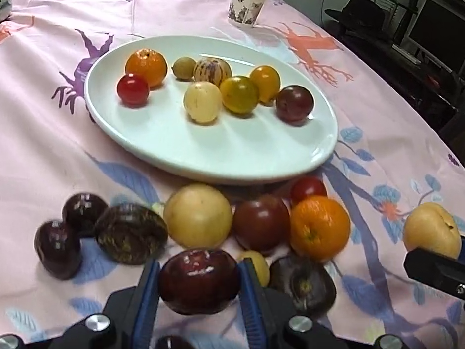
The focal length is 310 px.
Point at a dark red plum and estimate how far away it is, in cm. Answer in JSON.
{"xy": [199, 280], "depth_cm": 10.6}
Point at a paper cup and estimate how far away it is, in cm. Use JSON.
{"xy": [248, 4], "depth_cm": 47.7}
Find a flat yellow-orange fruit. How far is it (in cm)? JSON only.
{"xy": [431, 229], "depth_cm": 12.9}
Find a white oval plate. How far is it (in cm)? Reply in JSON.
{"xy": [223, 151], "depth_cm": 26.5}
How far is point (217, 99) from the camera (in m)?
0.272
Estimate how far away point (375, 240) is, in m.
0.232
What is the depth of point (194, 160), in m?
0.250
